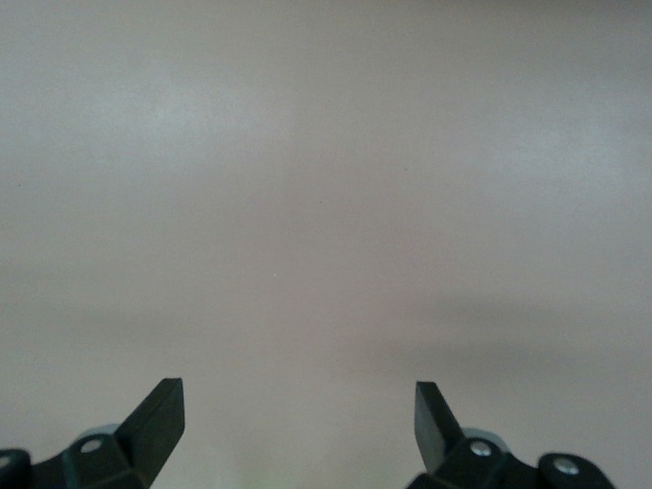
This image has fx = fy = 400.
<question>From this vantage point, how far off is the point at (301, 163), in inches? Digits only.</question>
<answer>21.8</answer>
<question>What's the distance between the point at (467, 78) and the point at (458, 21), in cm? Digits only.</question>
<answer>7.4</answer>
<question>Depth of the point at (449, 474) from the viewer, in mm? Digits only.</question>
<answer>96</answer>
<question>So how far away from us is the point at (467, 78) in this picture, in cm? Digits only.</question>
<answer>53.2</answer>
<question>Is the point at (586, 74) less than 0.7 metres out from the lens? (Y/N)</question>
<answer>Y.</answer>
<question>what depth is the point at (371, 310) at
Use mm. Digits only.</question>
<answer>582</answer>
